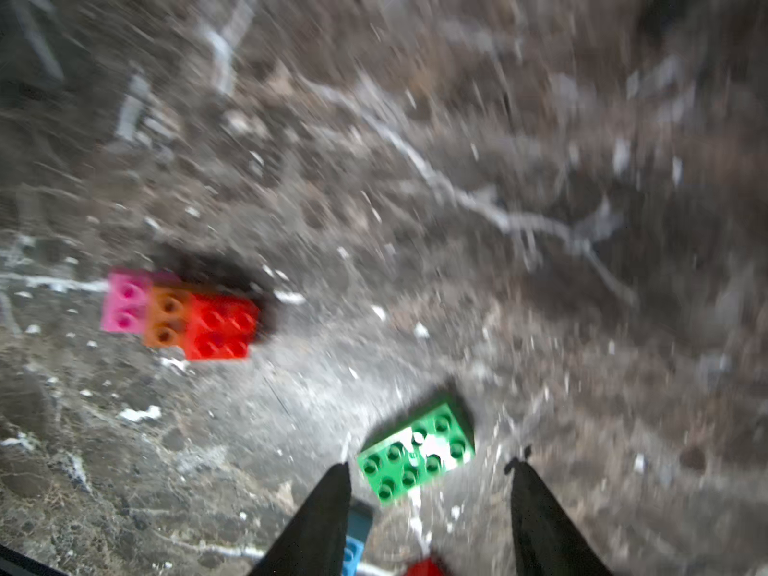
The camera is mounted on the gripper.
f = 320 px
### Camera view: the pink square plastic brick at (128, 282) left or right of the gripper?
Left

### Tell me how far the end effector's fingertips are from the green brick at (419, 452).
10 cm

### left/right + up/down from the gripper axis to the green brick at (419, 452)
1 cm to the left, then 7 cm down

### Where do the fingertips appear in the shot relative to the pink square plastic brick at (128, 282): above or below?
Below

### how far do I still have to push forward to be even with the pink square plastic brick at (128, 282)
10 cm

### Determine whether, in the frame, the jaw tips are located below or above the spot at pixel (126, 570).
Above

